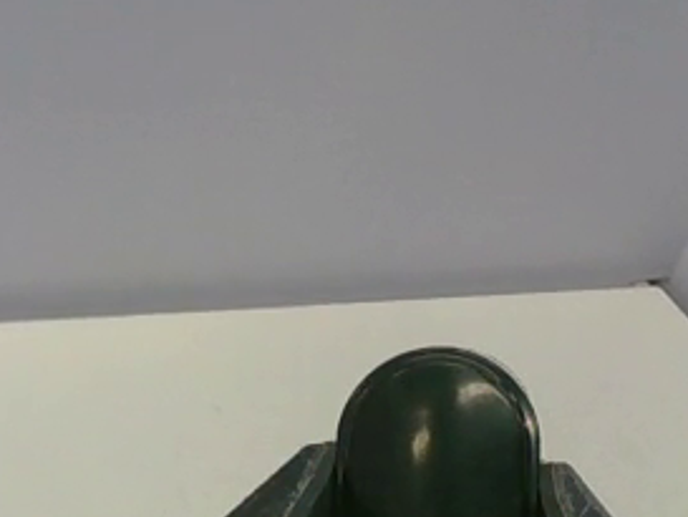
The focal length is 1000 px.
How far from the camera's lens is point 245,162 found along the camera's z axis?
2.108 ft

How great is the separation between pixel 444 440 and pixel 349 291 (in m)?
0.627

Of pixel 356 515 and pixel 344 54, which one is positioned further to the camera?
pixel 344 54

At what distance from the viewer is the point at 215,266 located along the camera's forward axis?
68.5 centimetres

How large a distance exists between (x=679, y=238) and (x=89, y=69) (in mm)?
544

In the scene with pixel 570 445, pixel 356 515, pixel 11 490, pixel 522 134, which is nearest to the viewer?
pixel 356 515

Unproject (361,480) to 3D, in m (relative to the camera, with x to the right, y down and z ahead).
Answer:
(0.002, 0.029, 0.127)

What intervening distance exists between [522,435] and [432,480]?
0.52 inches

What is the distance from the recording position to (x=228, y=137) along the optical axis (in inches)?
24.62

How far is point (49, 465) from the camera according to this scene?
543mm

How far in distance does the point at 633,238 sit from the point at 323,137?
1.103 ft

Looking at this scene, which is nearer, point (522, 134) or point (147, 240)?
point (147, 240)

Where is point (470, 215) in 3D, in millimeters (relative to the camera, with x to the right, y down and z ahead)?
(96, -32, 751)

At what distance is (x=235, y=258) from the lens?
687 millimetres

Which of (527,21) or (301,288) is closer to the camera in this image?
(527,21)

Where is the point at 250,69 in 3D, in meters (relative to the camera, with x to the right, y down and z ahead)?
(-0.052, -0.108, 0.601)

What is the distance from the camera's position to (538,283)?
83.5cm

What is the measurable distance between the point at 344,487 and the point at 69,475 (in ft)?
1.463

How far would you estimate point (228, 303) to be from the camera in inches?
28.01

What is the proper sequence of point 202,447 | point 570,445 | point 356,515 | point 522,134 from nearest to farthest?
1. point 356,515
2. point 202,447
3. point 570,445
4. point 522,134

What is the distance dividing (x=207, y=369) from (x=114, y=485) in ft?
0.378

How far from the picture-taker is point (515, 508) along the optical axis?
124 millimetres

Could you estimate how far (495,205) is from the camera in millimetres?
754
